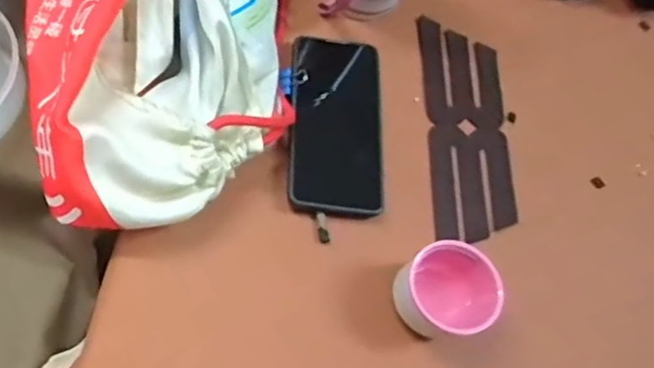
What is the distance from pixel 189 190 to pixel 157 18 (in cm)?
13.9

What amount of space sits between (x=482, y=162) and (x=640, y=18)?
9.00 inches

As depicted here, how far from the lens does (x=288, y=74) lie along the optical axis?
1.809 ft

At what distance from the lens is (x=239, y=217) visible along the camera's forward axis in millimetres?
505

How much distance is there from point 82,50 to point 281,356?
271 millimetres

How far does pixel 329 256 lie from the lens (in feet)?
1.679

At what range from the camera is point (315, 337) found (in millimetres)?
491

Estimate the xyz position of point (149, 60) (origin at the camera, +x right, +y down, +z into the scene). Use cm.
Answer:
(-14.2, -9.9, 48.0)

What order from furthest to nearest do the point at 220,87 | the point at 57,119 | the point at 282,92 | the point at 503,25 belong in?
the point at 503,25 → the point at 282,92 → the point at 220,87 → the point at 57,119

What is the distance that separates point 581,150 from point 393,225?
0.605 ft

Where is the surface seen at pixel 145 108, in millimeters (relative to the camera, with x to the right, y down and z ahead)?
(-138, -57, 457)

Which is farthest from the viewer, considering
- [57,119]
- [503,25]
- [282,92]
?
[503,25]

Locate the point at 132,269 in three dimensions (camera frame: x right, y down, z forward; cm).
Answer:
(-15.2, 6.7, 47.3)

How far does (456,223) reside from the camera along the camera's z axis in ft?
1.802

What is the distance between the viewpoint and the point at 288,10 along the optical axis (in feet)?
1.942

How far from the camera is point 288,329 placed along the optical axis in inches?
19.28

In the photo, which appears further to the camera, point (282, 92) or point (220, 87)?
point (282, 92)

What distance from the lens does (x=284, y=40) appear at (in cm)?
57.5

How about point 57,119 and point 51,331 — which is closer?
point 57,119

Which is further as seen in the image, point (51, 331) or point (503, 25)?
point (503, 25)

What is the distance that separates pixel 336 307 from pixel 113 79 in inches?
9.94

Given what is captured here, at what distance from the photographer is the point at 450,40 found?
2.032 ft

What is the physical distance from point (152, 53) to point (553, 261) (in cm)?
36.8
